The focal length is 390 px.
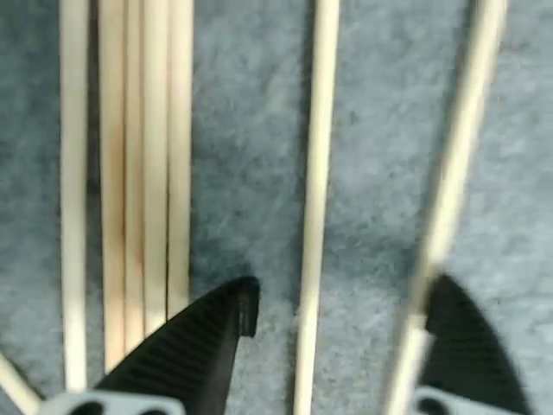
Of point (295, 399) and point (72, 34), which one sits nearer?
point (72, 34)

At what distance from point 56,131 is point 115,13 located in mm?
35

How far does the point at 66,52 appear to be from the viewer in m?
0.095

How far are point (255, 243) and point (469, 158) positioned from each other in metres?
0.062

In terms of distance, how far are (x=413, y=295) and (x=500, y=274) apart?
2.5 cm

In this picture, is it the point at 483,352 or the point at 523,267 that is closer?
the point at 483,352

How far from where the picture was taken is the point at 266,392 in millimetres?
128

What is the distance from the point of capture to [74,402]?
2.82 inches

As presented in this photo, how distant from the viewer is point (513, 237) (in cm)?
10.8

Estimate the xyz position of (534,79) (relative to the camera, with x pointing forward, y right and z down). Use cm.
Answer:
(9.6, 6.1, -3.2)

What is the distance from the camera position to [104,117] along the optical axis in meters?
0.101

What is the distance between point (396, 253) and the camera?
113mm

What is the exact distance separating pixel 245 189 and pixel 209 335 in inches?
1.54

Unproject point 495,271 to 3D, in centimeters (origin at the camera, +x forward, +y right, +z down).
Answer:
(11.1, 6.0, 1.8)

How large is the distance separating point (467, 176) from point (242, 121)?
6.1 cm

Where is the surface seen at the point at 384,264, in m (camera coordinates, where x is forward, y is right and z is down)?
(0.114, 0.029, 0.016)

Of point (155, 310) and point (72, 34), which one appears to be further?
point (155, 310)

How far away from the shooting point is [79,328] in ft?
0.393

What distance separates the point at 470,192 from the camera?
0.105 metres

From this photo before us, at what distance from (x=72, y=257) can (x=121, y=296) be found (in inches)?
0.70

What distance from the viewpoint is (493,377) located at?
3.17 inches
